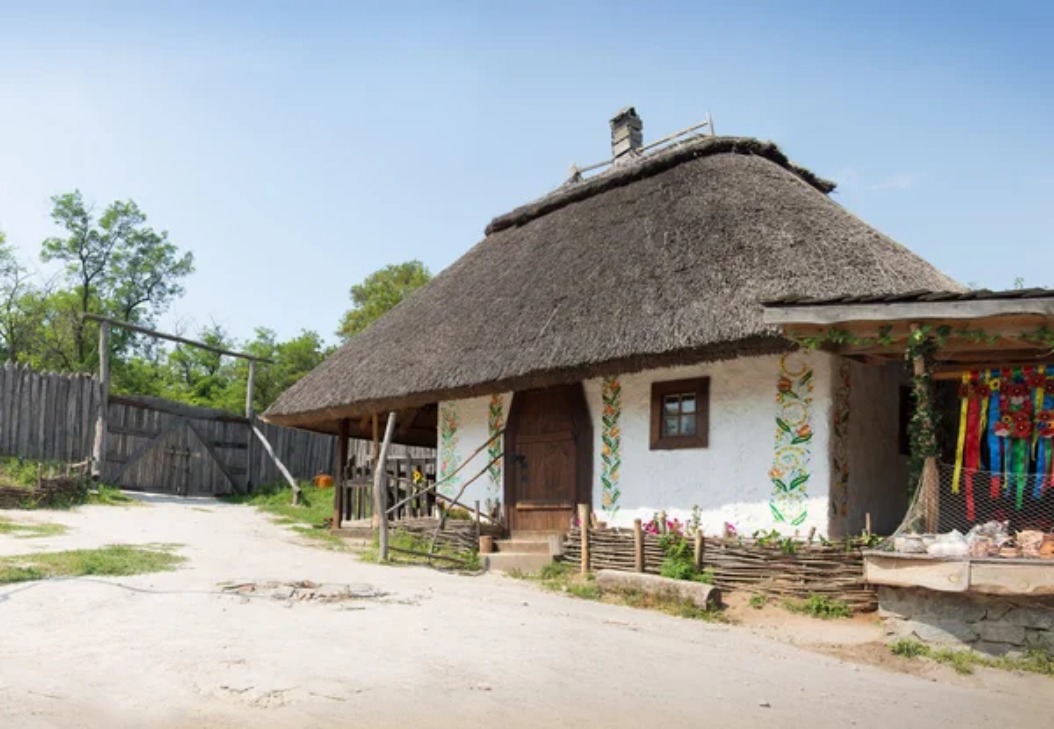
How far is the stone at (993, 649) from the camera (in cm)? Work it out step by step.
Opposite edges: (970, 647), (1021, 650)
True span: about 37.3 cm
Span in pixels = sqrt((1021 - 970)^2 + (650 - 647)^2) = 51 px
Focal length: about 890 px
Distance = focal length * true span / span in pixels = 890 * 37.3 / 51 = 650.9 cm
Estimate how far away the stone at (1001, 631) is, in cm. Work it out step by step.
Opposite edges: (978, 630), (1026, 634)
True span: about 35.1 cm
Span in pixels = sqrt((1026 - 978)^2 + (634 - 630)^2) = 48 px
Distance = focal length * true span / span in pixels = 890 * 35.1 / 48 = 650.8 cm
